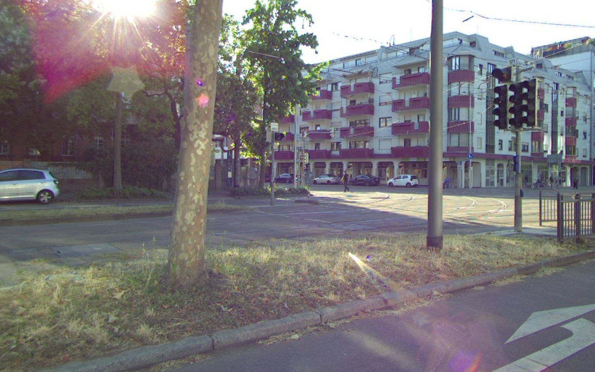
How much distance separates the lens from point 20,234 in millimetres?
9603

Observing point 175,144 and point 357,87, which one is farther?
point 357,87

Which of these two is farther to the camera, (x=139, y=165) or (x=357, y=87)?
(x=357, y=87)

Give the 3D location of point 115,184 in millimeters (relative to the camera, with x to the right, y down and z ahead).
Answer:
(-9510, -75, 22280)

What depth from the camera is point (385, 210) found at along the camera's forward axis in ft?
54.4

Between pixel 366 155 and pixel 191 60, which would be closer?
pixel 191 60

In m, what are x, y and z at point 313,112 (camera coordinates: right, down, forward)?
(2.22, -10.27, 62.82)

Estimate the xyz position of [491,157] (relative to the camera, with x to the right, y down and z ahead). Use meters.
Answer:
(23.75, -3.39, 54.14)

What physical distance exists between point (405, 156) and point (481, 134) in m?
9.15

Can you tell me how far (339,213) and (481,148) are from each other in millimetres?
42800

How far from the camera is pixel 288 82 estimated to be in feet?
88.4

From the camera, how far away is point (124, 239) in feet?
30.2

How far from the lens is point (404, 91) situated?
178ft

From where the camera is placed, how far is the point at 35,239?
906cm

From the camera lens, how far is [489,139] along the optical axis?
177 ft

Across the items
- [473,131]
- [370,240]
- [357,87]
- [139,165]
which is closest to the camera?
[370,240]

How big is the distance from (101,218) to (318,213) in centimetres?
708

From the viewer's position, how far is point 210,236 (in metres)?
9.78

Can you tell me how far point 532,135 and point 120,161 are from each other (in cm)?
5442

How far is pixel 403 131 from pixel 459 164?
8063 millimetres

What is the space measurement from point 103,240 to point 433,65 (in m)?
7.33

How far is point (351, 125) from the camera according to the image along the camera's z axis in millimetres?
58069

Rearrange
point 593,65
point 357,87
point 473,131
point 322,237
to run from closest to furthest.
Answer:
point 322,237, point 473,131, point 357,87, point 593,65
